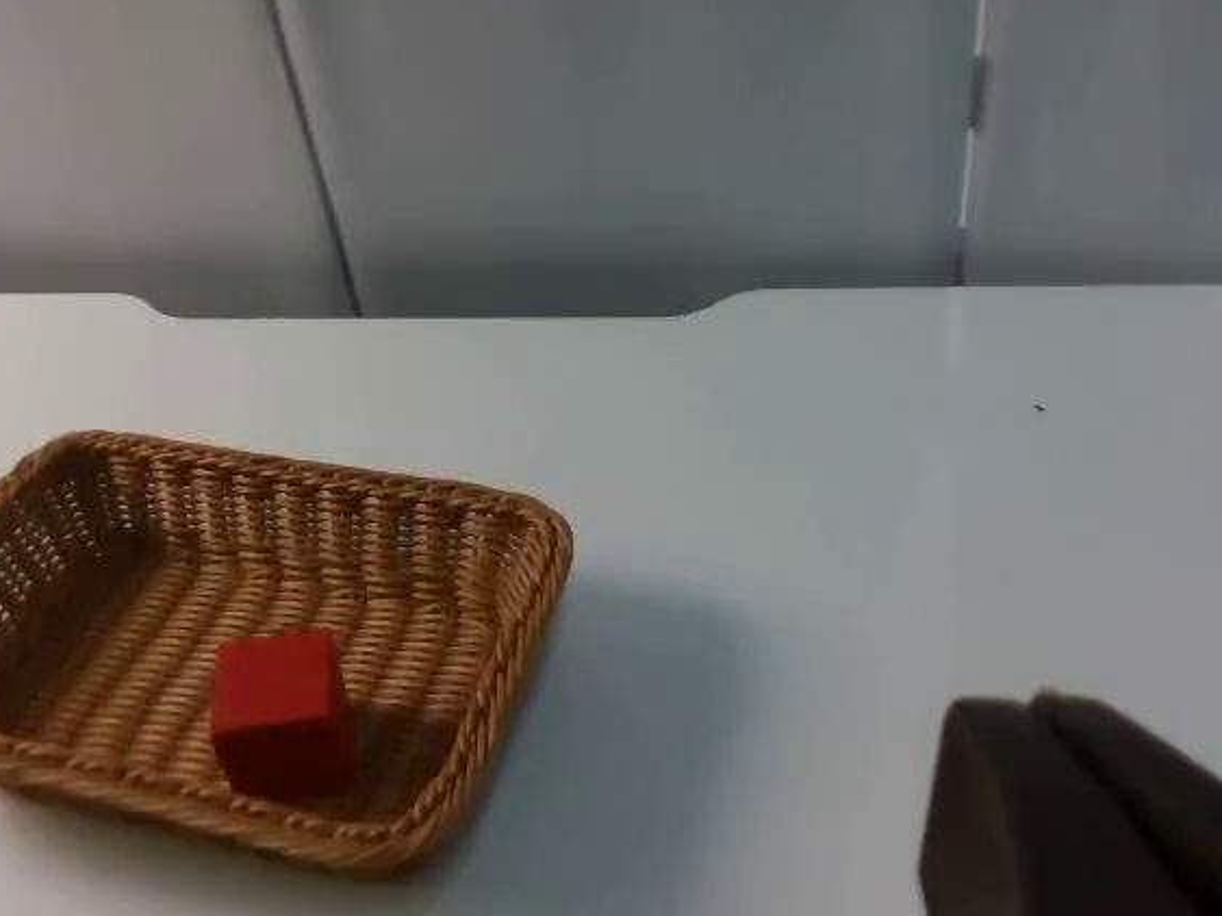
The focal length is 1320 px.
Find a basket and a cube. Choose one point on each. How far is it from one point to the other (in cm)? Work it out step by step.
Basket: at (118, 769), depth ≈ 53.7 cm
Cube: at (283, 708), depth ≈ 55.4 cm
Offset in the image plane ≈ 6.6 cm
Depth offset = 55.4 - 53.7 = 1.7 cm
Total distance = sqrt(offset in the image plane^2 + depth offset^2) = sqrt(6.6^2 + 1.7^2) = 6.8 cm
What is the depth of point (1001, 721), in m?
0.112
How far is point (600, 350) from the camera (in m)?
0.826
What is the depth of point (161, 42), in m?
0.829
